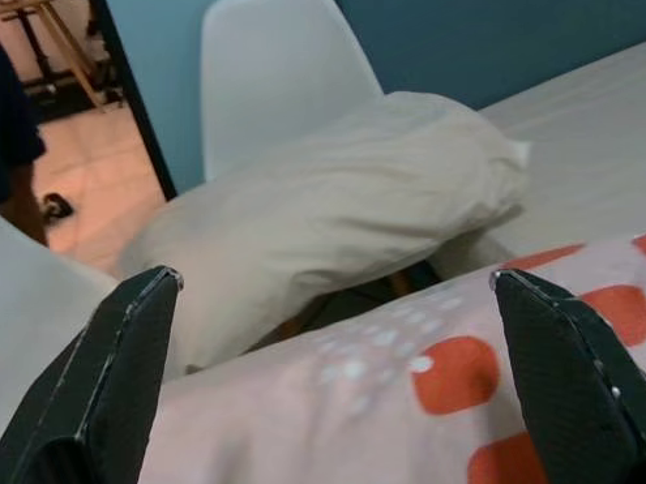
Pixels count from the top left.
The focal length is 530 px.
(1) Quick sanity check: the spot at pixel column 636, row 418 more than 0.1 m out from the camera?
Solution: no
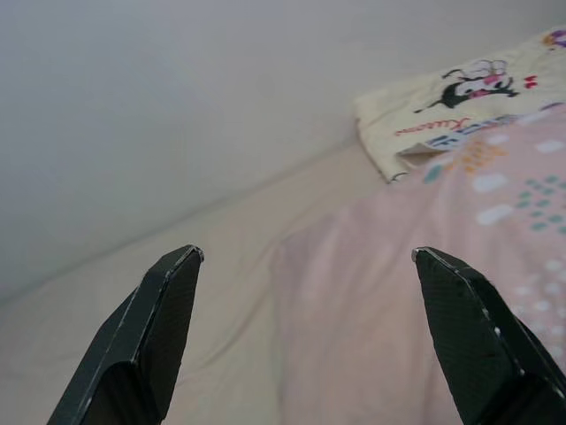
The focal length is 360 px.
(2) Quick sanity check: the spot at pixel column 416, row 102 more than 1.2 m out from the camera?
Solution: no
